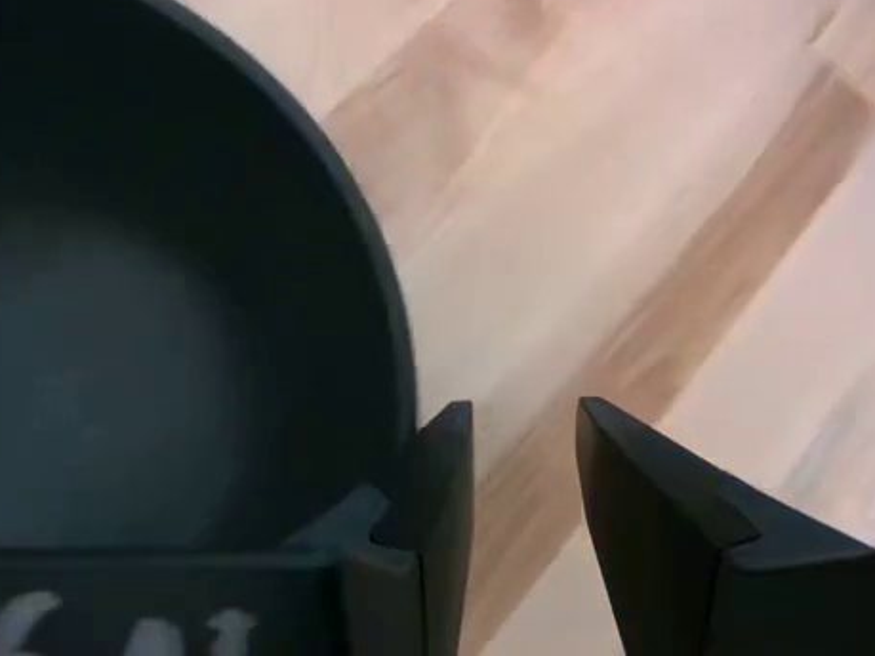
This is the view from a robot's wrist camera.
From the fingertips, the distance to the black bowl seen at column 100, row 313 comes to 0.11 m.
